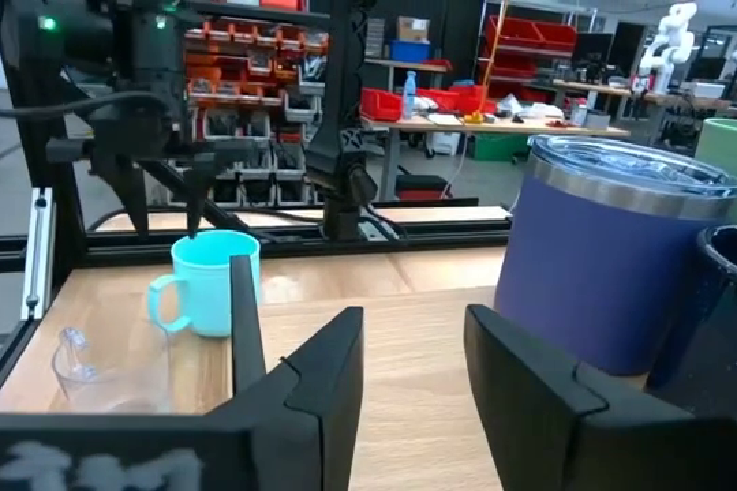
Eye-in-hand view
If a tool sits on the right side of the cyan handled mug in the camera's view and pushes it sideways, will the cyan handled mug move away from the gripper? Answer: Yes.
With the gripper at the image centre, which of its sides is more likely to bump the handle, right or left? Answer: Left.
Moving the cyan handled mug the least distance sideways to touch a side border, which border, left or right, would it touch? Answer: Left.
